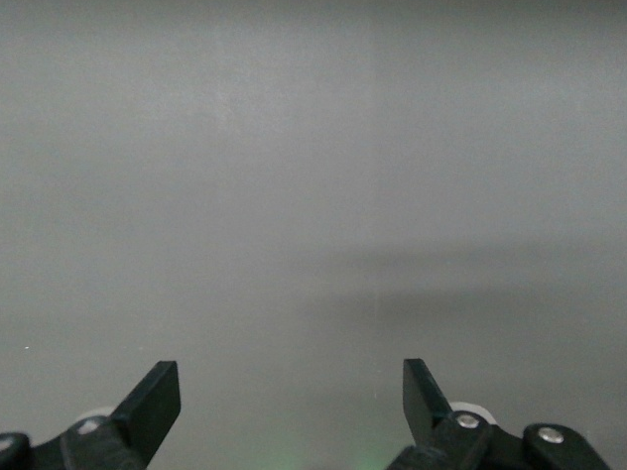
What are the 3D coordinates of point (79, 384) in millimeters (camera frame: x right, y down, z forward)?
(-384, 246, 627)

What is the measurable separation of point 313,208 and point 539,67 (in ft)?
1.204

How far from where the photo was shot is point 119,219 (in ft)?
1.878

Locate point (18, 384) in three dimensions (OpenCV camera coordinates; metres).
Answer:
(-0.485, 0.245, 0.628)

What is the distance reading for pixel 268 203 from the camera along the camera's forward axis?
565 millimetres

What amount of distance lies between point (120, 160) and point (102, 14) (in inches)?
7.55

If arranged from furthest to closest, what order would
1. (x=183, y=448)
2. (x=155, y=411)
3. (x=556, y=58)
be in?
(x=183, y=448)
(x=556, y=58)
(x=155, y=411)

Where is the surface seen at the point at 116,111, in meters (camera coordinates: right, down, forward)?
(-0.277, -0.174, 0.542)

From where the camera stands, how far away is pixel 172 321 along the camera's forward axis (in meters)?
0.604

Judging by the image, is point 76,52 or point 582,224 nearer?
point 76,52

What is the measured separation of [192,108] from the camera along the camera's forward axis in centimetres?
54.0

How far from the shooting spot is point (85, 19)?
0.518 m

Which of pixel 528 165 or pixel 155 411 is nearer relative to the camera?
pixel 155 411

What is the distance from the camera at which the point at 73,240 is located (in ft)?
1.902

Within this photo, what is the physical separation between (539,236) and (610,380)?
28.0 cm

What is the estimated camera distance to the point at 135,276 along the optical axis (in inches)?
23.23

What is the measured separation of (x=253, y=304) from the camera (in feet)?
1.958

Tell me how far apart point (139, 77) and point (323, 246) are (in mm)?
350

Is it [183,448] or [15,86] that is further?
[183,448]

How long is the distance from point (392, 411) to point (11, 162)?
69.8cm

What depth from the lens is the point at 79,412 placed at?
63.8 centimetres

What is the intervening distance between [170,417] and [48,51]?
23.09 inches

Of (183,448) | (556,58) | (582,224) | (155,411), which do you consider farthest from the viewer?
(183,448)
